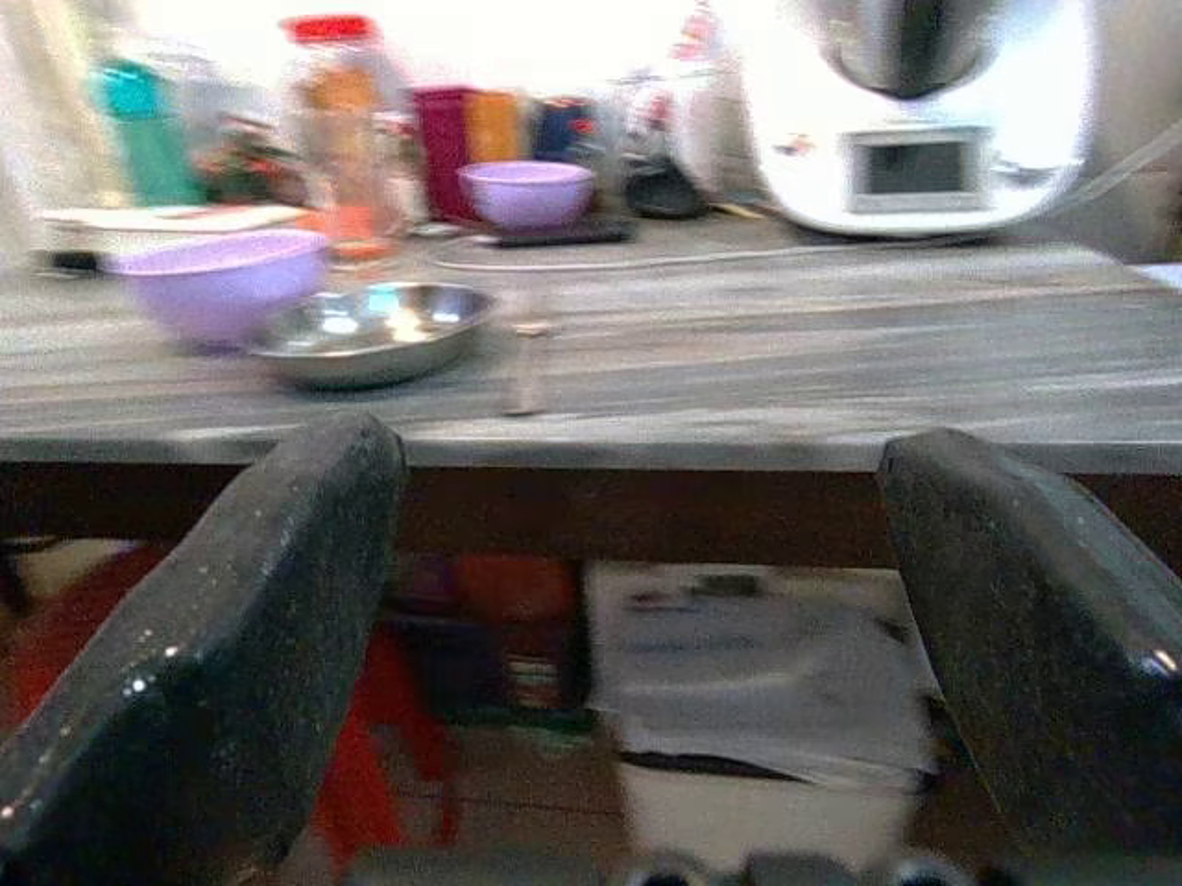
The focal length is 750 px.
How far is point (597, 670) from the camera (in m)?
1.079
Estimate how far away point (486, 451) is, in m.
0.371
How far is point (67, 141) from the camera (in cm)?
102.7
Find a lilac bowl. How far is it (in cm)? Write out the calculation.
Location: (211, 290)
Edges: (144, 308), (325, 270)
Apparent size = sqrt((325 - 144)^2 + (308 - 270)^2) = 185 px
True size ≈ 11.9 cm
Depth = focal length * true size / apparent size = 750 * 11.9 / 185 = 48.2 cm
